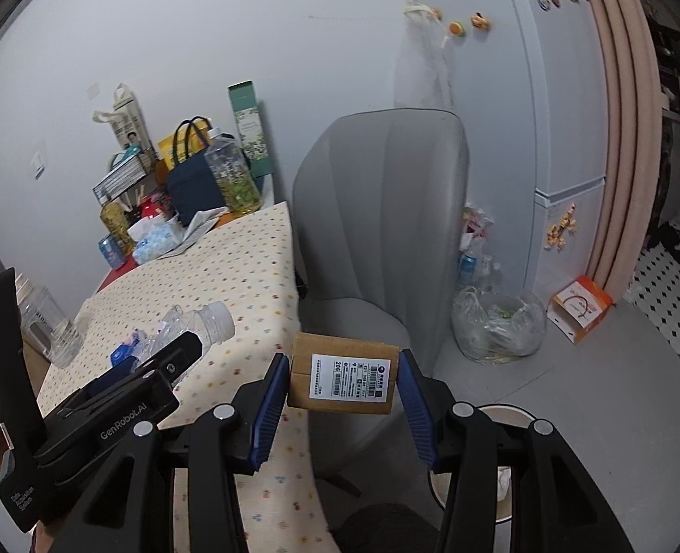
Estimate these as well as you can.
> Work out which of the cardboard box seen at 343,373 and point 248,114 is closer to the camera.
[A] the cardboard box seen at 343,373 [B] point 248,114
A
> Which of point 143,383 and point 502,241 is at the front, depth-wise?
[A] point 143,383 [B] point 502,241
A
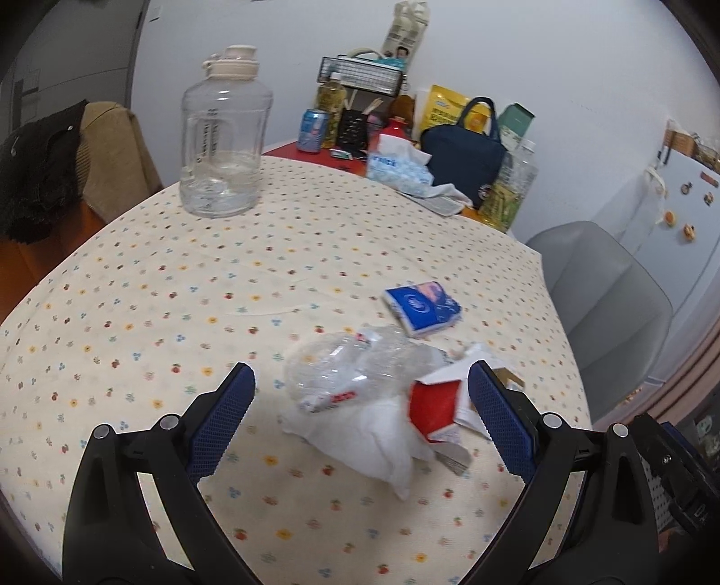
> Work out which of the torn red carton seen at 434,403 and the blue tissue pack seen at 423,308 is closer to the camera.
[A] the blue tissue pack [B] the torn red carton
B
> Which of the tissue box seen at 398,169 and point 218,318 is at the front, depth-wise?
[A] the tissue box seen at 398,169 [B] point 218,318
B
